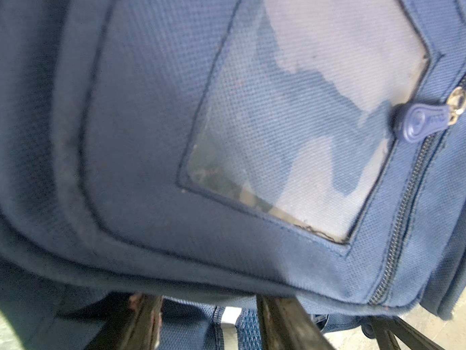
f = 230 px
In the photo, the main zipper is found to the right of the gripper.
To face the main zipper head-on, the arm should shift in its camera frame up.
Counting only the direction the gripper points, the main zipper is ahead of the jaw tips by 3.6 centimeters.
